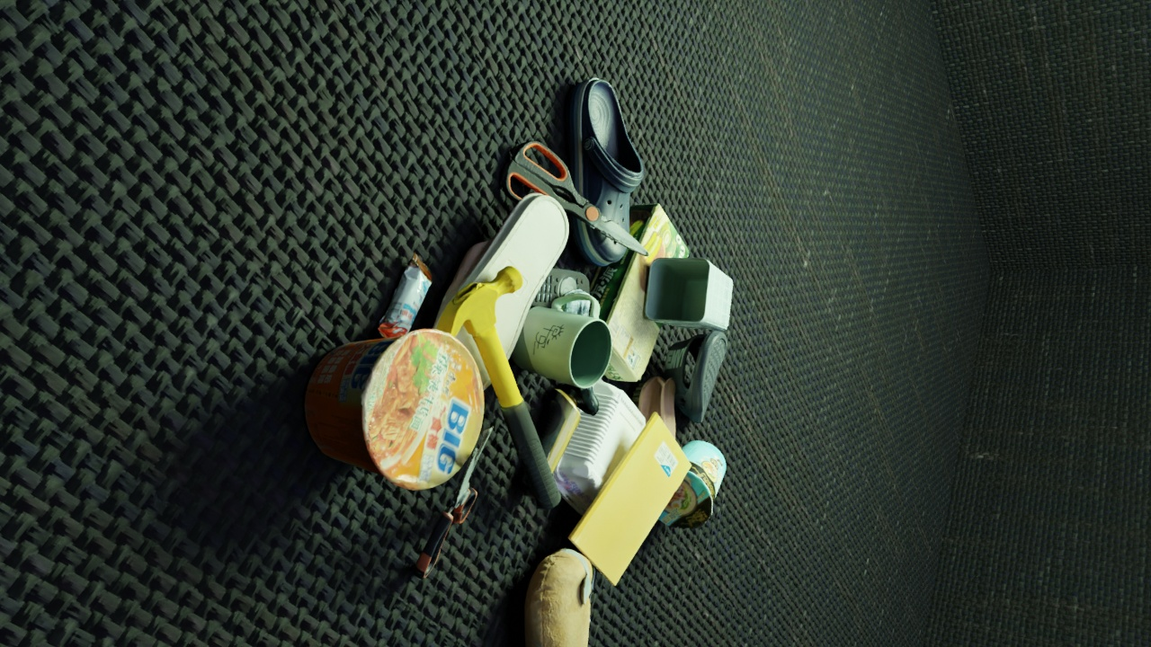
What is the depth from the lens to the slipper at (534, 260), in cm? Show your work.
Edges: (548, 195), (470, 352)
Real size across the line of sight ≈ 20.2 cm
Apparent size = √((548 − 470)² + (352 − 195)²) = 175 px
Focal length ≈ 830 px
Distance = focal length × real size / apparent size = 830 × 20.2 / 175 = 95.8 cm
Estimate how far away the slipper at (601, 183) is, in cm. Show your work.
Edges: (598, 78), (610, 264)
Real size across the line of sight ≈ 25.2 cm
Apparent size = √((610 − 598)² + (264 − 78)²) = 186 px
Distance = focal length × real size / apparent size = 830 × 25.2 / 186 = 112.5 cm
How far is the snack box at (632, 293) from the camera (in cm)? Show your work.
Edges: (665, 211), (604, 375)
Real size across the line of sight ≈ 25.0 cm
Apparent size = √((665 − 604)² + (375 − 211)²) = 175 px
Distance = focal length × real size / apparent size = 830 × 25.0 / 175 = 118.6 cm
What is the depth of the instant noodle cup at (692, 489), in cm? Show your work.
Edges: (709, 442), (681, 527)
Real size across the line of sight ≈ 14.0 cm
Apparent size = √((709 − 681)² + (527 − 442)²) = 89 px
Distance = focal length × real size / apparent size = 830 × 14.0 / 89 = 130.6 cm
